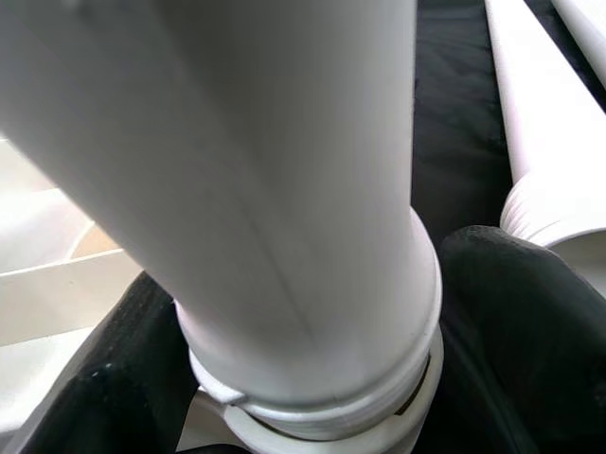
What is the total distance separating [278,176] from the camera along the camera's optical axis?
0.048m

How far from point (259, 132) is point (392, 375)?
0.042m

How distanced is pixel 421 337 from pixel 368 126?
37 millimetres

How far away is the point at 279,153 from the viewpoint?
0.153 ft

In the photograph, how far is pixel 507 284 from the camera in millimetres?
69

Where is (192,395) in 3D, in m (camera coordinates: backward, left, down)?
(-0.070, 0.020, 0.032)

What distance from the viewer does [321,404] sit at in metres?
0.058

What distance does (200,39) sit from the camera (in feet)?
0.122

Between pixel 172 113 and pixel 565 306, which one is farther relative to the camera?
pixel 565 306

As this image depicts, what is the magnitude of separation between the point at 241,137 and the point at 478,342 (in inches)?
2.19

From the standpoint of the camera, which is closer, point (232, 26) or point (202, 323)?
point (232, 26)

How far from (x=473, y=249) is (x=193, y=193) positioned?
58mm

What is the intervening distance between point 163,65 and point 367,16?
2.3cm

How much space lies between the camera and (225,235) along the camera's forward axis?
0.052 m

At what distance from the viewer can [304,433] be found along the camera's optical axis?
0.061 metres

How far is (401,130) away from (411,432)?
0.176 ft

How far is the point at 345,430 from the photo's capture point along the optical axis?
0.199ft

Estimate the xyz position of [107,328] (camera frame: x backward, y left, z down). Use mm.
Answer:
(-64, 33, 18)

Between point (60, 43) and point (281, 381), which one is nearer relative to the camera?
point (60, 43)

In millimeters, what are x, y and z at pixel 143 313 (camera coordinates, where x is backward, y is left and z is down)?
(-64, 27, 15)

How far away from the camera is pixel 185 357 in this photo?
0.224ft
